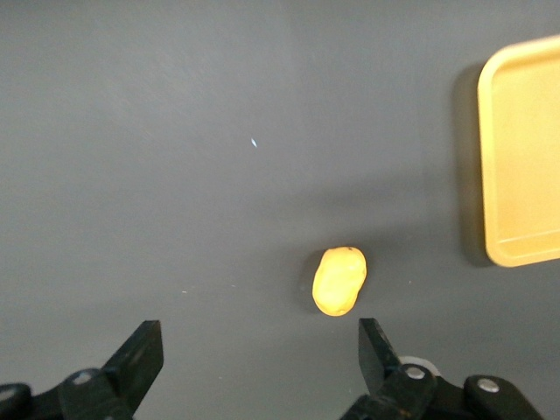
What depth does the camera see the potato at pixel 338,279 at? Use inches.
approx. 16.3 inches
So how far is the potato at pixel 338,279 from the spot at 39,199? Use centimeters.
approx. 38.7 centimeters
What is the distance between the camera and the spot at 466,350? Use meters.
approx. 0.496 meters
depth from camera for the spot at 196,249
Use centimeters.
approx. 44.7 centimeters
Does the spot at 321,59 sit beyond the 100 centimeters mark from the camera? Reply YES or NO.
NO
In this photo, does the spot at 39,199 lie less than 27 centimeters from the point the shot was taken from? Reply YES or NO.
NO
